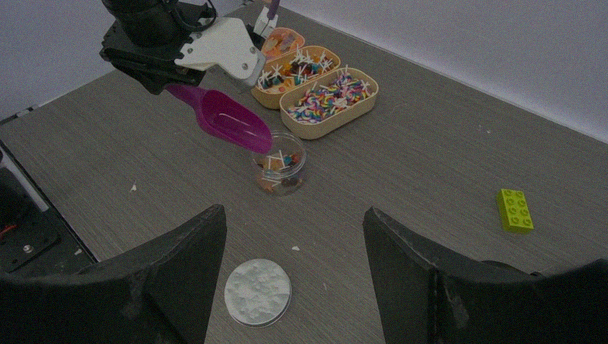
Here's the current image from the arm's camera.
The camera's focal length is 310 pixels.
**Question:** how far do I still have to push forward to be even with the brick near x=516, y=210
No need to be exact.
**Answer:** 16 centimeters.

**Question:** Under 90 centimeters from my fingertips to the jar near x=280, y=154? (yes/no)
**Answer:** Yes.

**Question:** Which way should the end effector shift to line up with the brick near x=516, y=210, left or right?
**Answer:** Right.

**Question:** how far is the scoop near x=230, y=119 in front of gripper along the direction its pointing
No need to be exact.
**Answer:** 26 centimeters.

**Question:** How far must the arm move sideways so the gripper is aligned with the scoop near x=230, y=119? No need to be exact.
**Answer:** Left by 9 centimeters.

